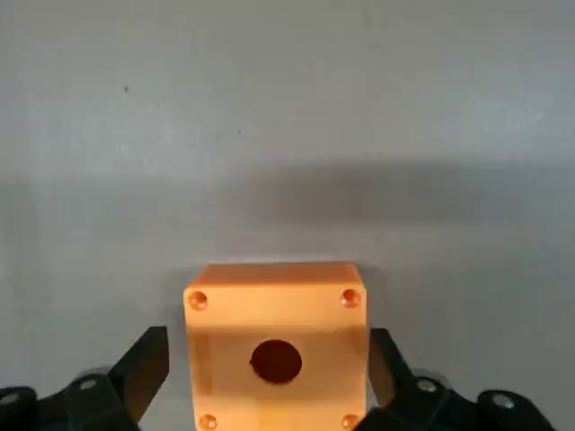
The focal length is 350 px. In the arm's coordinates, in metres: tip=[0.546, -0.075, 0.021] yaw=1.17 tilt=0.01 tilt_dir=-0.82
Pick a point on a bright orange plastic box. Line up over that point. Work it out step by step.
Bright orange plastic box: pixel (276, 346)
Going straight down, the gripper lands at: (270, 333)
Error right in the picture ≈ 0.003 m
Error up in the picture ≈ -0.004 m
Picture right, in the arm's axes = (cos(yaw), sin(yaw)) = (cos(1.17), sin(1.17)) = (0.390, 0.921)
Picture up, in the arm's axes = (-sin(yaw), cos(yaw)) = (-0.921, 0.390)
Move = error right * picture right + error up * picture up = 0.003 * (0.390, 0.921) + (-0.004) * (-0.921, 0.390) = (0.005, 0.001) m
Goal = tip + move = (0.546, -0.075) + (0.005, 0.001) = (0.551, -0.074) m
Distance to move = sqrt(0.005^2 + 0.001^2) = 0.005 m
Already lined up (within 0.02 m)? 0.005 < 0.02, so yes
